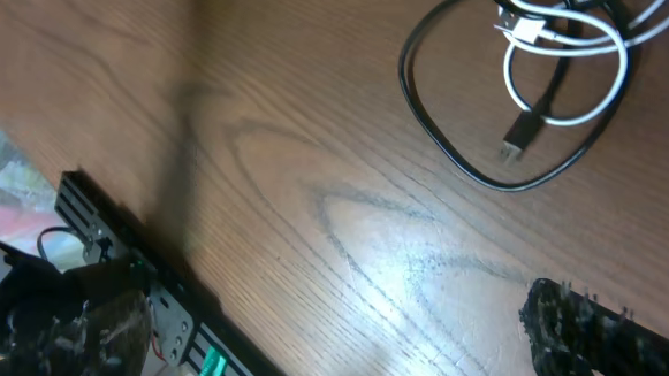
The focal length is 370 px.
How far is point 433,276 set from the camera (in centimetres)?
26.4

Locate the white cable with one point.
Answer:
[572, 53]

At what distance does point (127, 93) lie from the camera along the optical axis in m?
0.434

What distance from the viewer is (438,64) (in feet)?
0.835

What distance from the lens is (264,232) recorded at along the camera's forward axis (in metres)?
0.340

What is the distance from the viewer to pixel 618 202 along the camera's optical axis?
0.209 metres

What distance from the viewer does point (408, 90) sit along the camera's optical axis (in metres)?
0.264

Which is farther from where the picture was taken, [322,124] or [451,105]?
[322,124]

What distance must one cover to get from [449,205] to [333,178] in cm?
9.3

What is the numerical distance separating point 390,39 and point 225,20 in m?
0.173

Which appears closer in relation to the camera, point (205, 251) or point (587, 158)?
point (587, 158)

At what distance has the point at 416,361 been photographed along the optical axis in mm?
273

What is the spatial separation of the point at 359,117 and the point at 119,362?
0.234 m

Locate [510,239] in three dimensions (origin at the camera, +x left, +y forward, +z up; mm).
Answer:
(-111, 238, -33)

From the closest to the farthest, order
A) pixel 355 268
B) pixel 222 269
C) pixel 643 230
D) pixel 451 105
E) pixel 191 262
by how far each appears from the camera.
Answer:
pixel 643 230, pixel 451 105, pixel 355 268, pixel 222 269, pixel 191 262

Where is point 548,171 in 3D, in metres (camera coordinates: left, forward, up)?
(-0.128, 0.226, 0.010)

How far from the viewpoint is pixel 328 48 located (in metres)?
0.296

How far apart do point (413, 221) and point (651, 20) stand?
172 millimetres
